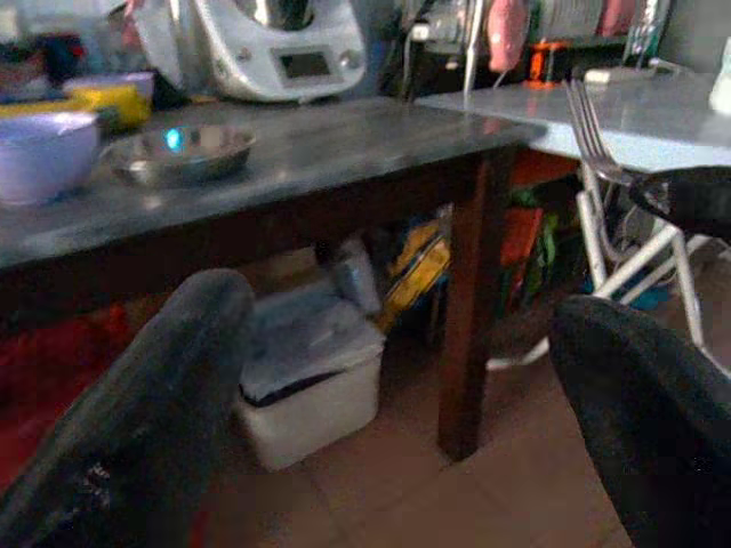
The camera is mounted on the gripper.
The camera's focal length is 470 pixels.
Operator: Where along the depth axis is the spot at [544, 62], counting from the camera?
Robot: 40.8 inches
Operator: What depth does the camera see the spot at [201, 328] at?
Robot: 3.0 inches
Operator: what depth is the spot at [35, 169] at
Robot: 16.7 inches
Operator: How much distance separates the camera from the spot at [81, 255]?
Robot: 16.3 inches
Operator: How much distance separates the camera from the spot at [656, 32]?
Robot: 46.0 inches
Operator: Work out how far the spot at [464, 83] is from the camera's viewpoint.
Robot: 39.6 inches
